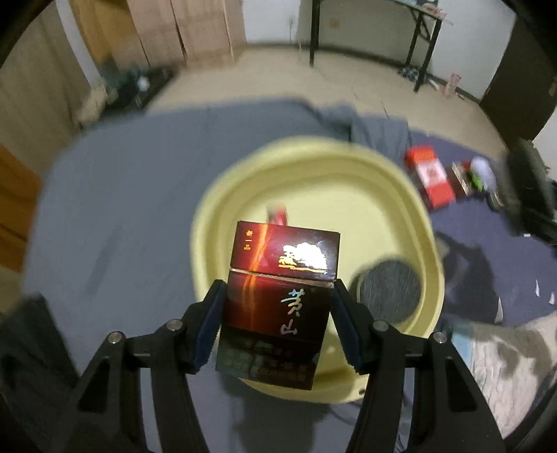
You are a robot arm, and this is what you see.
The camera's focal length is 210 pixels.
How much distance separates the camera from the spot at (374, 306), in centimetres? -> 17.9
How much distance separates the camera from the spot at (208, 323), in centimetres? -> 8.0
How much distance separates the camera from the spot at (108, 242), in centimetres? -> 23.7
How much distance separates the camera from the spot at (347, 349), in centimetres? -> 7.4
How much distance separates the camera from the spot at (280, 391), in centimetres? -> 14.2
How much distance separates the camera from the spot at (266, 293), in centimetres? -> 10.3
